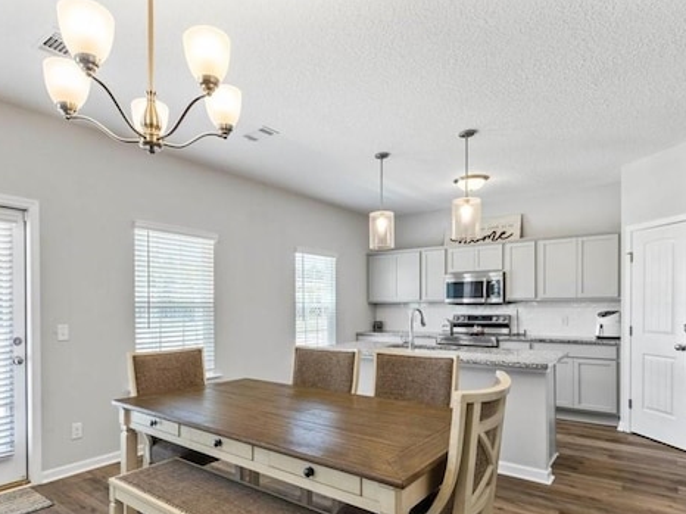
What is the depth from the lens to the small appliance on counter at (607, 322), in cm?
482.0
